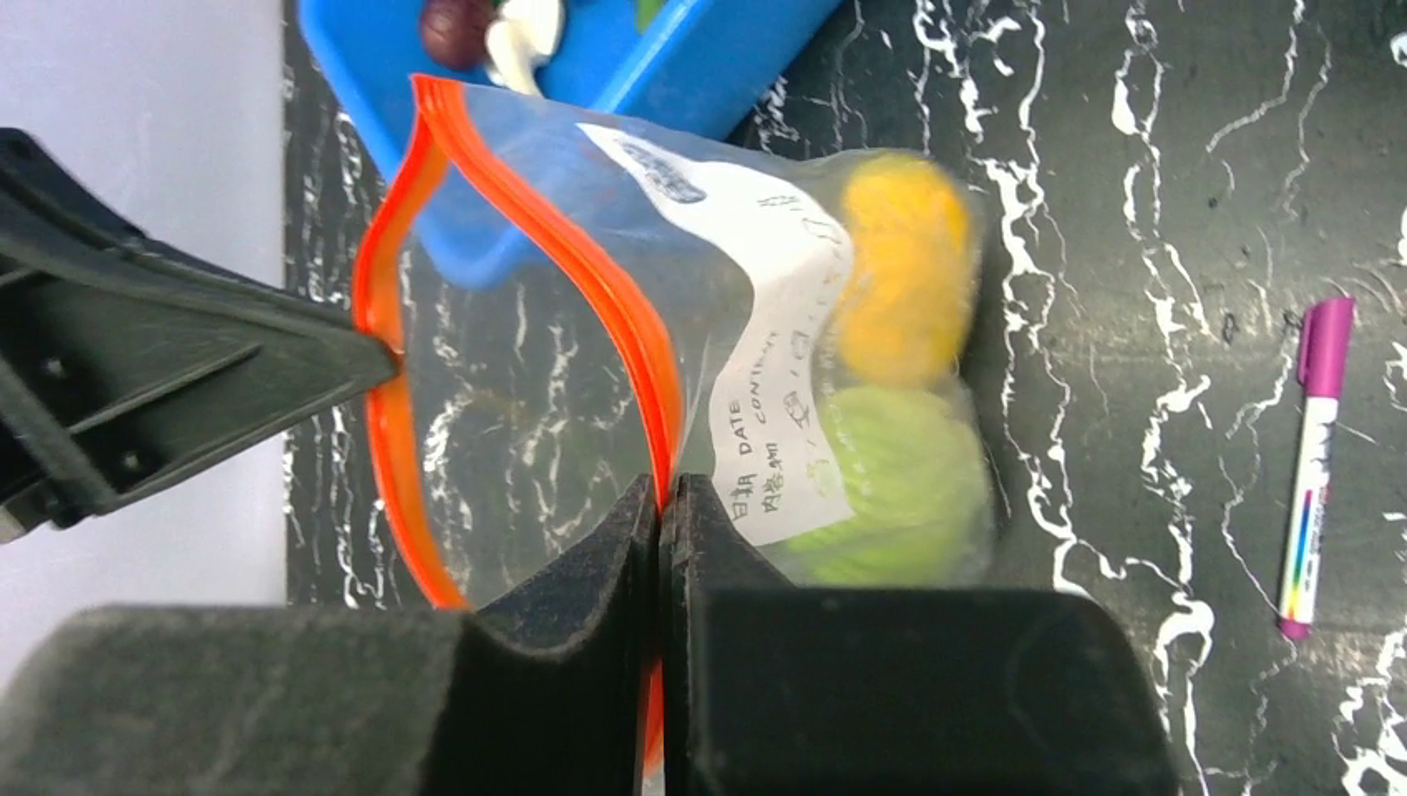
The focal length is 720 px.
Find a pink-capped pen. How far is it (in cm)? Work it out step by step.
Position in the image: (1326, 332)
Opposite edges: (1286, 635), (1330, 299)
Size in the image = √((1330 − 1286)² + (635 − 299)²) = 339 px
Real size ≈ 14.0 cm
Depth = focal length × real size / size in the image = 720 × 14.0 / 339 = 29.7 cm
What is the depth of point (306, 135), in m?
0.726
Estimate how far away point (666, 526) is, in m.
0.124
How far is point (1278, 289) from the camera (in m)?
0.307
